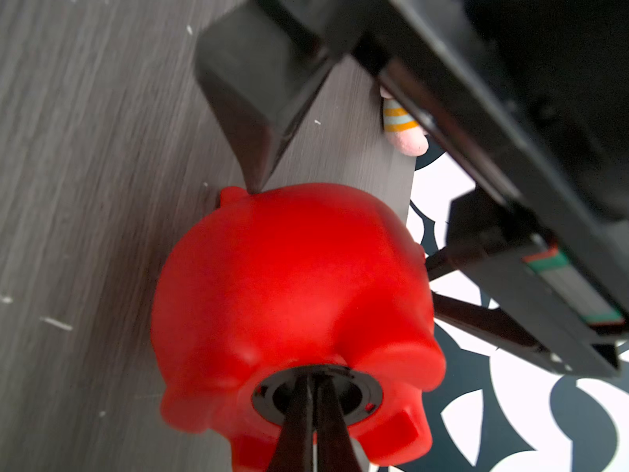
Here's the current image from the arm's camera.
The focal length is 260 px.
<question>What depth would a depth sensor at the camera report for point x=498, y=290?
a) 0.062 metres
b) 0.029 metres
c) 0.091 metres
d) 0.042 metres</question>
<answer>a</answer>
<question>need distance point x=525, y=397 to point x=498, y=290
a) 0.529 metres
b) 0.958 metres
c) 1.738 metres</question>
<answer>a</answer>
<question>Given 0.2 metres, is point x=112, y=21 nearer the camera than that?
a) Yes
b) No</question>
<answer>a</answer>
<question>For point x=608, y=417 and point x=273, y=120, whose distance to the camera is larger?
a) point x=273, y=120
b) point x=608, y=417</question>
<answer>b</answer>
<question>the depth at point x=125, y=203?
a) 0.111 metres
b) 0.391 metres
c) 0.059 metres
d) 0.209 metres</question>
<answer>a</answer>
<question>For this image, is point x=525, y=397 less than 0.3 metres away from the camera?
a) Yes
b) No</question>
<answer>b</answer>
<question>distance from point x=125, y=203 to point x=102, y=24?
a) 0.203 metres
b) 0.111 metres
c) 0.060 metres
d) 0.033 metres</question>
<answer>c</answer>
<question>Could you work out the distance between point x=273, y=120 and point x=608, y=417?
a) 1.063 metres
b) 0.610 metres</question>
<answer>b</answer>
